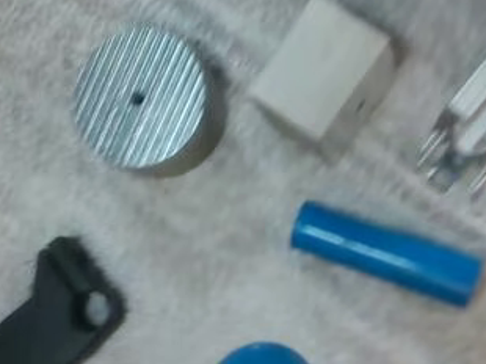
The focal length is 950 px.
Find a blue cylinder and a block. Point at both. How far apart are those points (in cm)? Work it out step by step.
Blue cylinder: at (411, 261), depth ≈ 32.1 cm
Block: at (331, 72), depth ≈ 30.6 cm
Offset across the image ≈ 6.7 cm
Depth offset = 32.1 - 30.6 = 1.5 cm
Straight-line distance = √(offset across the image² + depth offset²) = √(6.7² + 1.5²) = 6.9 cm
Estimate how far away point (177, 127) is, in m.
0.331
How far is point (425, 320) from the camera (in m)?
0.332
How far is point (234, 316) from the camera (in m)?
0.350
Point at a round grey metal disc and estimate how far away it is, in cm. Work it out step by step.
Position in the image: (143, 107)
Edges: (142, 25), (142, 170)
Apparent size = 170 - 25 = 145 px
Real size ≈ 5.2 cm
Depth = focal length × real size / apparent size = 950 × 5.2 / 145 = 34.1 cm
